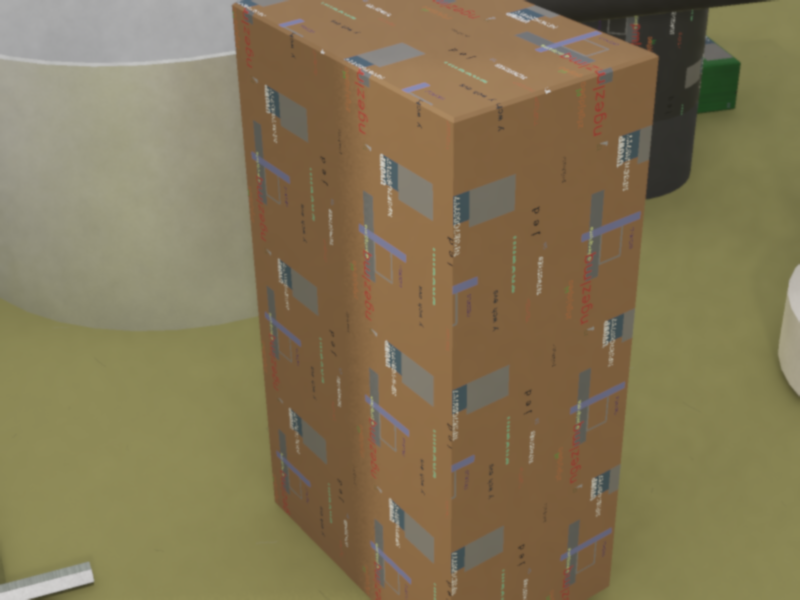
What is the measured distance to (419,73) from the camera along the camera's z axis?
30.5 centimetres

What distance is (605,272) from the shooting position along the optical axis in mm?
337

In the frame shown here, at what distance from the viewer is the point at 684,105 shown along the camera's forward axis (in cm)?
60.6

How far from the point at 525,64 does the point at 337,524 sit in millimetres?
164

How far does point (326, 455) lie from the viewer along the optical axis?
394 millimetres

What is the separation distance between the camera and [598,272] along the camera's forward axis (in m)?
0.335

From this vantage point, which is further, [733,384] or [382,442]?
[733,384]

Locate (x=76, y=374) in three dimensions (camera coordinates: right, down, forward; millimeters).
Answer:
(-125, 29, 507)

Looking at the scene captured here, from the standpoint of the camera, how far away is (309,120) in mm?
335

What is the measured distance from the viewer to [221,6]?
658mm

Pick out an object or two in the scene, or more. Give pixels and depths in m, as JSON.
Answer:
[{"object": "box", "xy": [446, 284], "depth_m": 0.307}]

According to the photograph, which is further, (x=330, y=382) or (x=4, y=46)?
(x=4, y=46)

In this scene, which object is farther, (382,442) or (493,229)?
(382,442)

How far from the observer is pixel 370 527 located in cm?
38.5

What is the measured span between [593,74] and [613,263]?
5.5 centimetres

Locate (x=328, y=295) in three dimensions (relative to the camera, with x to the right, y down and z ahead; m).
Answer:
(-0.019, -0.001, 0.358)

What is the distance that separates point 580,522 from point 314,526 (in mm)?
89

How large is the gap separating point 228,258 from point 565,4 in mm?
165
